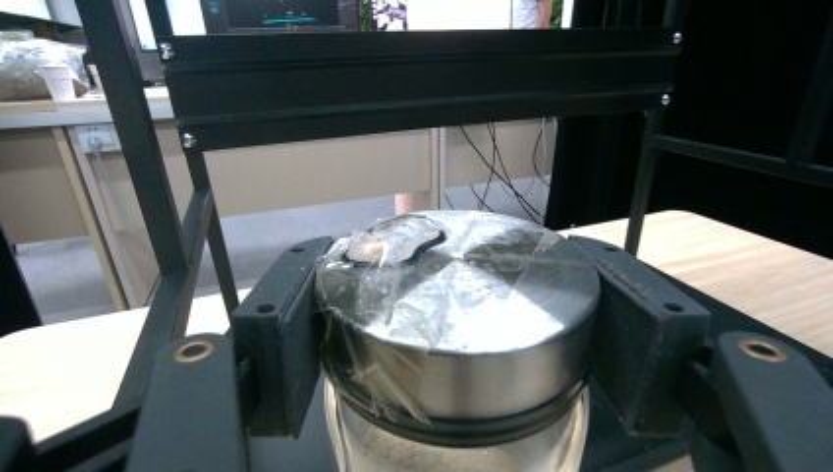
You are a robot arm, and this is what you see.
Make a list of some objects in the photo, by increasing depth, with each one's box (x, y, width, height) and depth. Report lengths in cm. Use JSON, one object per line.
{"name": "black metal frame", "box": [37, 0, 666, 470], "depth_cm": 6.3}
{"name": "white cup", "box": [39, 65, 38, 37], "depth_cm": 123.6}
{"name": "white power socket", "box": [75, 124, 47, 29], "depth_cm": 126.0}

